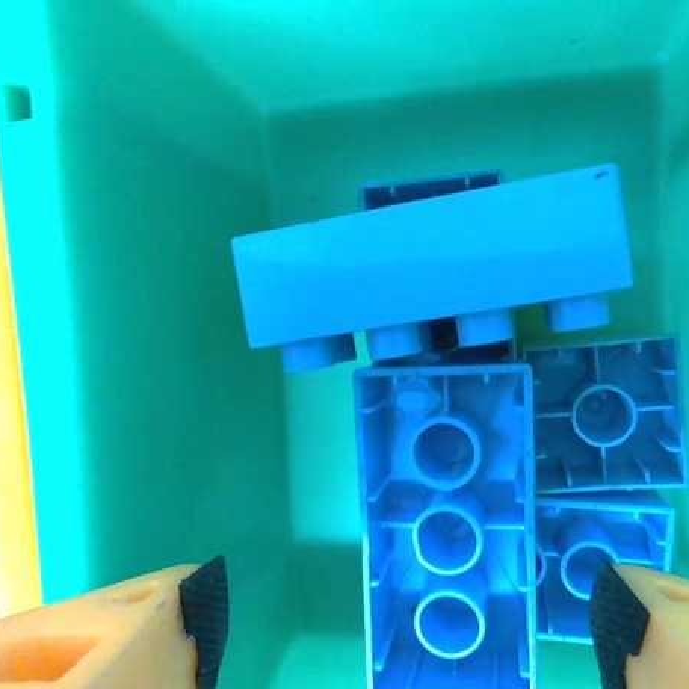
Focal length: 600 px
Operator: What is the up/down distance the TCP must travel in the tool frame to align with the blue lego seen at [444, 437]? I need it in cm.
Robot: Up by 1.0 cm
Operator: Give the distance from the end effector fingertips to the green plastic bin seen at [169, 127]. I need it in cm.
Robot: ~9.8 cm
Operator: From this vantage point, how far off is the blue lego seen at [444, 437]? I need it in cm.
Robot: ~11.7 cm
Operator: How far does the blue lego seen at [444, 437] sit to either side of the jaws? I need it in cm.
Robot: Right by 0.8 cm
